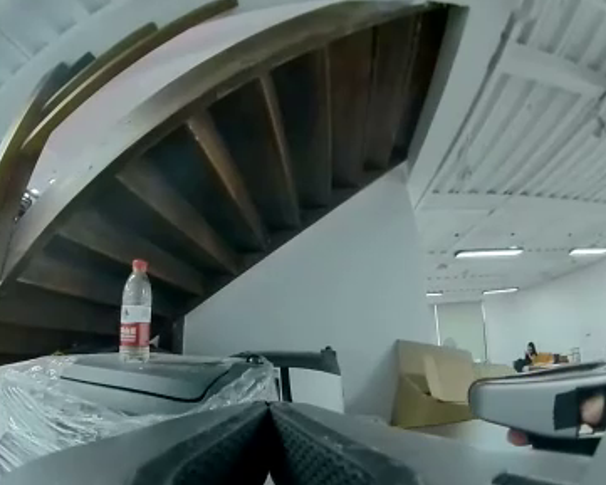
Of the surface at x=178, y=301 and the surface at x=427, y=254, which one is farther from the camera?
=> the surface at x=427, y=254
The surface at x=355, y=432 is how far from the surface at x=62, y=91?
=> around 1.34 m
Ranking the surface at x=62, y=91 and the surface at x=343, y=319 by distance from the camera, which comes out farther?
=> the surface at x=343, y=319
Looking at this photo, what's the depth of the surface at x=140, y=138?
=> around 0.60 m
